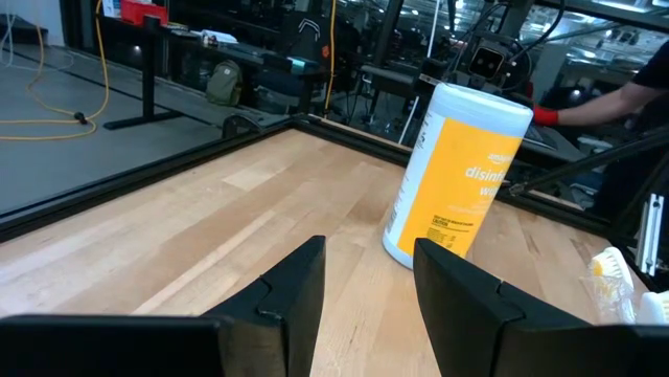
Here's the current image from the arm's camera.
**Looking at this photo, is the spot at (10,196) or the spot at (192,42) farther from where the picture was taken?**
spot at (192,42)

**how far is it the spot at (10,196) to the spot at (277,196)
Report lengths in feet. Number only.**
6.2

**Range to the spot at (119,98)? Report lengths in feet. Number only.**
10.5

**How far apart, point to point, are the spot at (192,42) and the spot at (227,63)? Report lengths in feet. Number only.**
4.7

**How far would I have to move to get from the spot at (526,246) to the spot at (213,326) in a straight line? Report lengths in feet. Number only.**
2.0

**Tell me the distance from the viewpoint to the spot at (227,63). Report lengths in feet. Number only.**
11.6

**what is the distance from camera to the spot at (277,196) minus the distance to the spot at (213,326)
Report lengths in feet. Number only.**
1.5

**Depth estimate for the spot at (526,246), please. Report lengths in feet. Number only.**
1.8

